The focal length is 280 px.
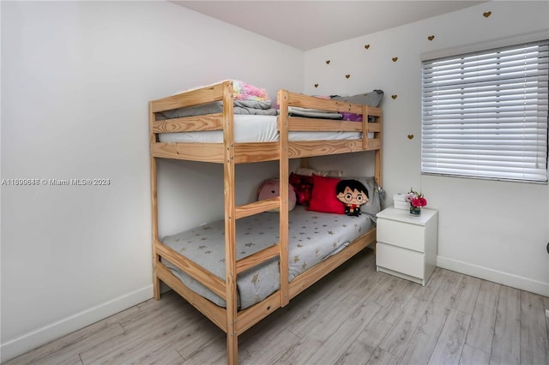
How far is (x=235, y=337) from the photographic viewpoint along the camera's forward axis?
1460 millimetres

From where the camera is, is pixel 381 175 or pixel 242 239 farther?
pixel 381 175

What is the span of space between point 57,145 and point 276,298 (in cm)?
163

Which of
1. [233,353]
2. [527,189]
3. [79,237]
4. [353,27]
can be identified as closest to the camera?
[233,353]

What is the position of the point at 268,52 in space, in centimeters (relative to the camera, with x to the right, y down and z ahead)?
(-6, -142, 305)

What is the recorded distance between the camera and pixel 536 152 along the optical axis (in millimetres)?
2154

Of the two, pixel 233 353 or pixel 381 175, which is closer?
pixel 233 353

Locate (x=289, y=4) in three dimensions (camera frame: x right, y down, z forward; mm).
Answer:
(121, -1438, 2256)

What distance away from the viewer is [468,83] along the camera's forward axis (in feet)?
7.93

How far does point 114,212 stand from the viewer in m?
1.98

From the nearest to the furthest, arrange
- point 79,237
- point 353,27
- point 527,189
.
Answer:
point 79,237
point 527,189
point 353,27

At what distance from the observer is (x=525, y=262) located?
7.36 feet

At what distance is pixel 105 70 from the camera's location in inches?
73.2

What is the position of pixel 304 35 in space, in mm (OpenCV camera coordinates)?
(322, -1557, 2955)

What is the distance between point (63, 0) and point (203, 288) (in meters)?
1.92

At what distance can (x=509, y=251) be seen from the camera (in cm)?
231

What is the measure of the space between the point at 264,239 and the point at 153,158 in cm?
103

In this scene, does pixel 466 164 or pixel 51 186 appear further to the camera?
pixel 466 164

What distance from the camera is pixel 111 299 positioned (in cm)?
199

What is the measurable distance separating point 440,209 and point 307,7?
84.9 inches

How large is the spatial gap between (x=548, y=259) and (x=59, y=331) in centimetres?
350

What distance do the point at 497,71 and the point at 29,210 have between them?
137 inches

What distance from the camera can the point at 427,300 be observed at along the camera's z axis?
213 cm
